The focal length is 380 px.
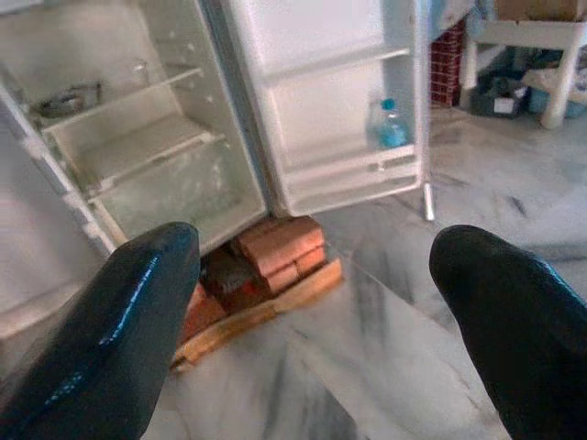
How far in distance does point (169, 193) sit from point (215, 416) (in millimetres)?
573

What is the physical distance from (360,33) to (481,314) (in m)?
0.821

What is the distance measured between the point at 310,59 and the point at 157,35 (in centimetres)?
45.3

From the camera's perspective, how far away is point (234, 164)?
3.483 feet

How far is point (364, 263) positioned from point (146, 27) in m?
0.914

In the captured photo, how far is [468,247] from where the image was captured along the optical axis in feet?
0.290

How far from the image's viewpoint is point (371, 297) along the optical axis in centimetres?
106.8

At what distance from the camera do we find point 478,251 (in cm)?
8.4

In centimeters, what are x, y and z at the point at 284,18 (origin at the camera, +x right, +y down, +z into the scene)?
(-2.7, -40.9, 75.9)

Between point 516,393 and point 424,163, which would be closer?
point 516,393

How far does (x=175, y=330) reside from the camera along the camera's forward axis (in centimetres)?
8.5

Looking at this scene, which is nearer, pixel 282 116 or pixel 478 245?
pixel 478 245

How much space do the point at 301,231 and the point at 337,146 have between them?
10.04 inches

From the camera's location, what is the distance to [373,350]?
94.5 cm

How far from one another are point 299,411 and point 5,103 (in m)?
0.843

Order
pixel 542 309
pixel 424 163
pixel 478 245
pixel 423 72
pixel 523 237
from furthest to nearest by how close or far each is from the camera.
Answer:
pixel 523 237
pixel 424 163
pixel 423 72
pixel 478 245
pixel 542 309

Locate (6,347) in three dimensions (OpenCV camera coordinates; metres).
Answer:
(-0.952, 0.418, 1.219)

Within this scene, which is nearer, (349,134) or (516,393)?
(516,393)

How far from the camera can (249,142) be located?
36.79 inches

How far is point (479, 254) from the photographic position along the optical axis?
0.273 feet

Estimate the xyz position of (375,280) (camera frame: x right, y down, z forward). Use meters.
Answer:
(0.229, 0.180, 1.112)

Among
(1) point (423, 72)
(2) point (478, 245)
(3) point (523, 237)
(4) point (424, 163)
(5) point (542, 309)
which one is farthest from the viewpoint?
(3) point (523, 237)

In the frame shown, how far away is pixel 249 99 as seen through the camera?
80.0 centimetres
